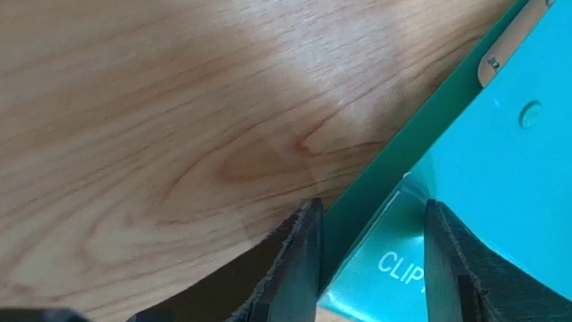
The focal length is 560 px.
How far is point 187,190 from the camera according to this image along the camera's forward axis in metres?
0.135

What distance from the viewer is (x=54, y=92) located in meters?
0.114

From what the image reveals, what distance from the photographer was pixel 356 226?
14.8 centimetres

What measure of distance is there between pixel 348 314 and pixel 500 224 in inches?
2.19

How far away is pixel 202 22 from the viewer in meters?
0.117

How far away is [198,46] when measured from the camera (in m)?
0.119

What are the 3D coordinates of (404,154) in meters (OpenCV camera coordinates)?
(0.032, -0.002, 0.146)

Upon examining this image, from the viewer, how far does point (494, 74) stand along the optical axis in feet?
0.467

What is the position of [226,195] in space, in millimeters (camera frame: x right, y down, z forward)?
(-14, 8, 140)

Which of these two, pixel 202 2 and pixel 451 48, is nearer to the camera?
pixel 202 2

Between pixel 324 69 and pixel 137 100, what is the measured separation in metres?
0.042

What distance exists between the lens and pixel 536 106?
152 millimetres

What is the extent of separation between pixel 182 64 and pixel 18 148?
3.5 centimetres

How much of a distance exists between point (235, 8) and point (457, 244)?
66 mm

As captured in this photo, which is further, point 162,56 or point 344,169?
point 344,169

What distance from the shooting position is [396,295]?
6.17 inches

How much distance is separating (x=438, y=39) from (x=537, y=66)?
31 mm

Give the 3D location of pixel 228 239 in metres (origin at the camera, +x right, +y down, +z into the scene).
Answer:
(-0.014, 0.020, 0.146)

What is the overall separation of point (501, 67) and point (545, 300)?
80mm

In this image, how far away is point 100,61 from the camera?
0.114 metres

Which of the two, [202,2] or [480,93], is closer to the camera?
[202,2]
